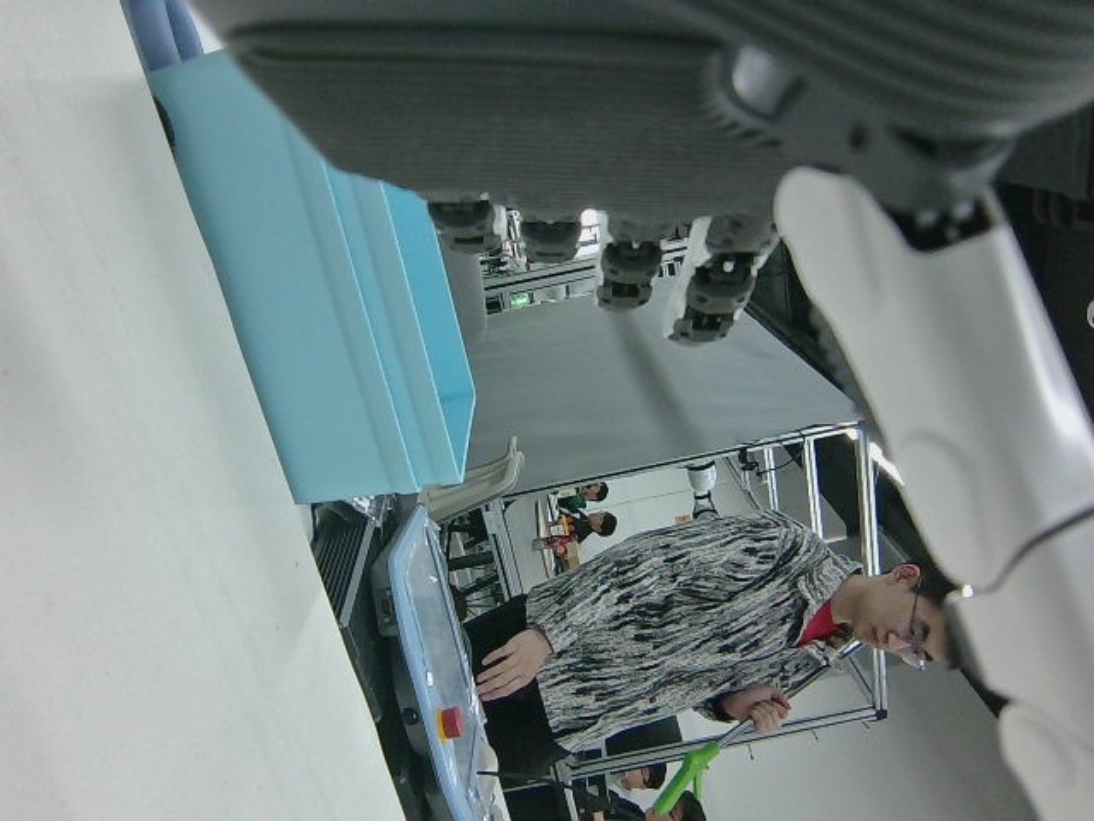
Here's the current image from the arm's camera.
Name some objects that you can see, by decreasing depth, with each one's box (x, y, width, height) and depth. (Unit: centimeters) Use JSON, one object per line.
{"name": "red emergency stop button", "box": [438, 706, 27, 33], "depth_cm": 77.4}
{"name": "light blue plastic bin", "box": [149, 53, 324, 450], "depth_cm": 50.2}

